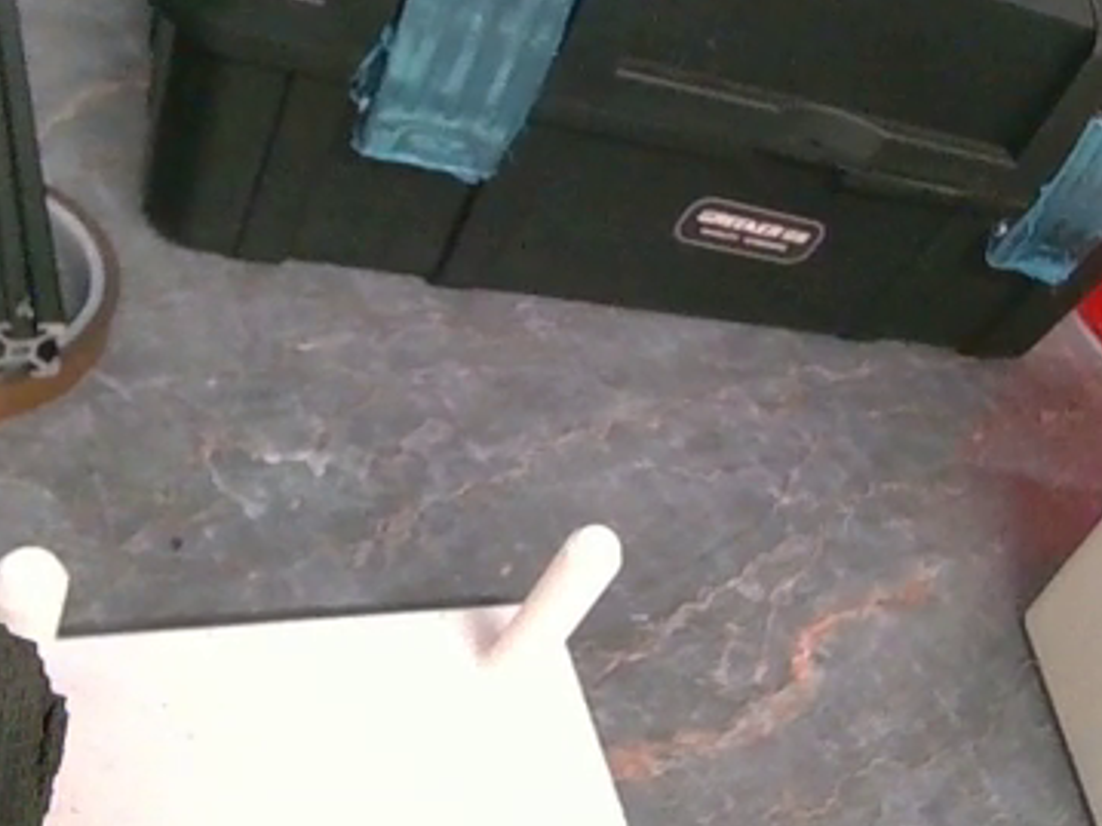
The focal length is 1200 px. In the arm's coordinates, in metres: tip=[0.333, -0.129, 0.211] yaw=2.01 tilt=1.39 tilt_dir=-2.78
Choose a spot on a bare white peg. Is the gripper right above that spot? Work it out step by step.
Bare white peg: at (587, 563)
Where the gripper would land: below the image
Error right in the image ≈ 0.038 m
Error up in the image ≈ 0.135 m
Image right, in the arm's axes = (cos(yaw), sin(yaw)) = (cos(2.01), sin(2.01)) = (-0.425, 0.905)
Image up, in the arm's axes = (-sin(yaw), cos(yaw)) = (-0.905, -0.425)
Move = error right * image right + error up * image up = 0.038 * (-0.425, 0.905) + 0.135 * (-0.905, -0.425) = (-0.138, -0.023) m
Target = tip + move = (0.333, -0.129) + (-0.138, -0.023) = (0.195, -0.152) m
Distance to move = sqrt((-0.138)^2 + (-0.023)^2) = 0.140 m
Lined up (within 0.02 m)? 0.140 >= 0.02, so no
